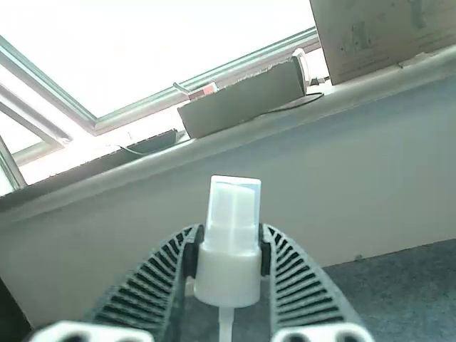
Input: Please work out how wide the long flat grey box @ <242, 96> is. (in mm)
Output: Probably around 51 millimeters.
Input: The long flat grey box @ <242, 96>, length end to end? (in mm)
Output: I make the long flat grey box @ <242, 96> about 173 millimeters.
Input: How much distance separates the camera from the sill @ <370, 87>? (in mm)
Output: The camera is 393 millimeters from the sill @ <370, 87>.
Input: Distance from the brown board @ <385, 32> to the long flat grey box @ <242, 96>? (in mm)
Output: The distance is about 195 millimeters.
